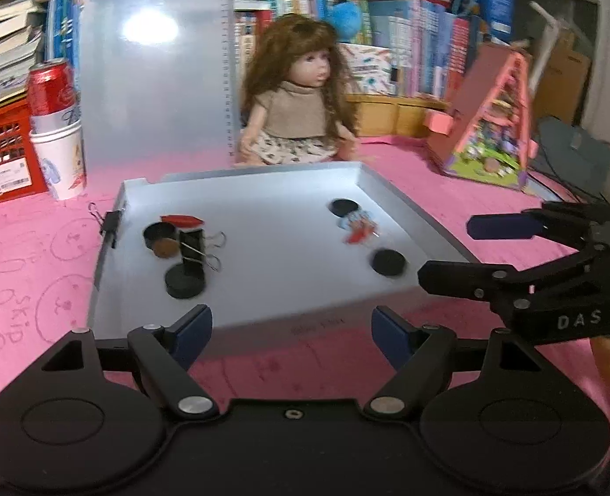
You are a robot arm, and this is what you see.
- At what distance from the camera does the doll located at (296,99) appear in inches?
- About 17.2 inches
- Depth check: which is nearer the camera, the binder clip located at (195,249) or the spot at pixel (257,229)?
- The binder clip located at (195,249)
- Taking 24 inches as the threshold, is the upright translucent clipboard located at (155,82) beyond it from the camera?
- No
